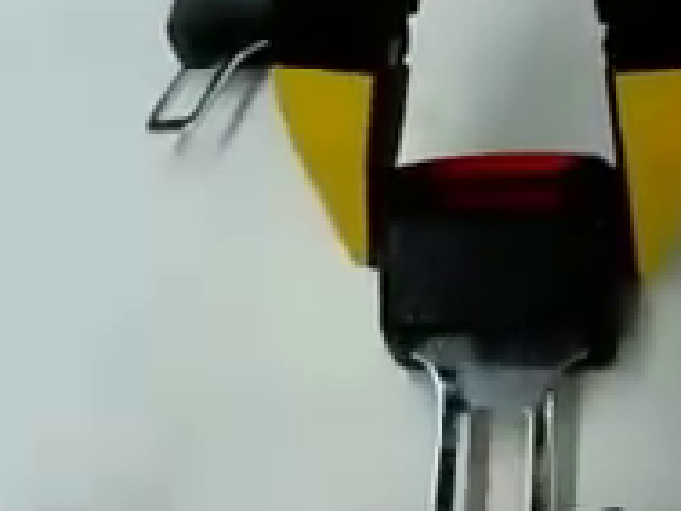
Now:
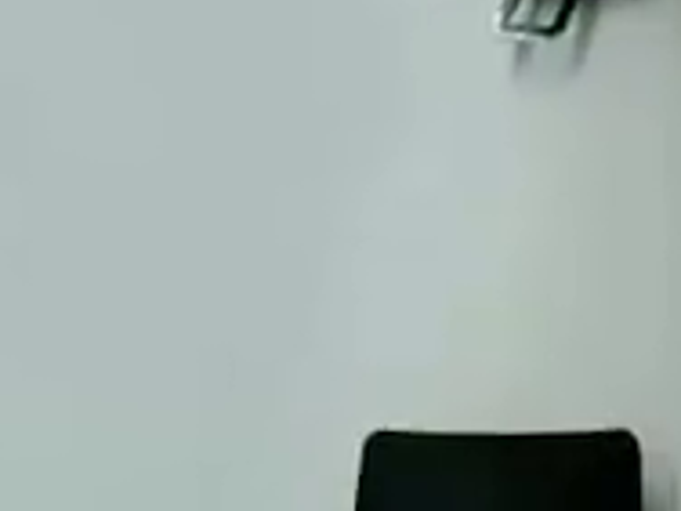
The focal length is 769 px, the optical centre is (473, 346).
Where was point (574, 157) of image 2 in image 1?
[182, 220]
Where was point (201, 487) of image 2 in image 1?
out of view
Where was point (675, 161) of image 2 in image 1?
[267, 214]
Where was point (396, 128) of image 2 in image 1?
[61, 204]
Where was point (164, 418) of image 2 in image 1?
out of view
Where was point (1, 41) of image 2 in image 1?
out of view
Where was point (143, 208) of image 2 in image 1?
out of view
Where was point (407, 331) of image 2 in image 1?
[21, 392]
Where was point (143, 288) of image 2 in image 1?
out of view
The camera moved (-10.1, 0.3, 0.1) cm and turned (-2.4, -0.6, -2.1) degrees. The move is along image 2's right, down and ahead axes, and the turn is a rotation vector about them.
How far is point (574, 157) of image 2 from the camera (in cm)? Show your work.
Match in image 1: (182, 220)
Lens distortion: too large to triangulate
Estimated depth ≈ 19.3 cm
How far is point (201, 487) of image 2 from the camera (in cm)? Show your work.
Match in image 1: out of view, so can't triangulate
Estimated depth ≈ 16.5 cm
